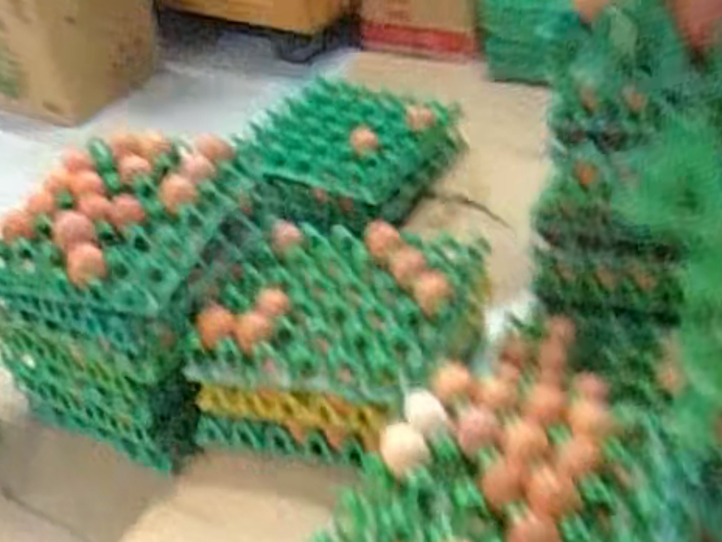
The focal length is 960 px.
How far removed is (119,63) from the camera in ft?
7.745

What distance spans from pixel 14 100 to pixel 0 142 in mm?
109

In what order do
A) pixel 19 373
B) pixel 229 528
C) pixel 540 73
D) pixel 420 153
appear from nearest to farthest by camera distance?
pixel 229 528, pixel 19 373, pixel 420 153, pixel 540 73

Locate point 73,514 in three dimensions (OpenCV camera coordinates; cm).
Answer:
(-38.9, 33.0, 129.3)

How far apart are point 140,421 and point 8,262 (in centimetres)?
26.9

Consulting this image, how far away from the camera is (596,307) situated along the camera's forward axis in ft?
3.986

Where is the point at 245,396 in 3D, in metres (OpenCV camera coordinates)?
(-0.134, 0.145, 1.105)

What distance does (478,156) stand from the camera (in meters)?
1.556

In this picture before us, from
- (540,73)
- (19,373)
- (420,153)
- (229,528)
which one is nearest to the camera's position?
(229,528)

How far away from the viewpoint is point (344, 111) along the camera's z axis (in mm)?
1641

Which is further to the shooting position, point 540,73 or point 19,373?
point 540,73

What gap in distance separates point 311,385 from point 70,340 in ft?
1.174

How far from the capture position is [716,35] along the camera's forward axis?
1.220 ft

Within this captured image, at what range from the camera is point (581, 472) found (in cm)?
82.4

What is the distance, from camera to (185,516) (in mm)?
1114

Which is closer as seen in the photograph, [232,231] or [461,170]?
[232,231]

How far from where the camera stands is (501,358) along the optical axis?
1.180m

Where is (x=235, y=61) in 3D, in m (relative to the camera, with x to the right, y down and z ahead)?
(-0.332, -0.554, 2.535)

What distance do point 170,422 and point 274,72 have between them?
1.428 meters

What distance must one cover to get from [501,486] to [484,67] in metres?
1.578

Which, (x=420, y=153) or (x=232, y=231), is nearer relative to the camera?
(x=232, y=231)

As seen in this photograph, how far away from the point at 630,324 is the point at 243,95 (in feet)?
5.179

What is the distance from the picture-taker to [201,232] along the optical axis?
3.955 feet
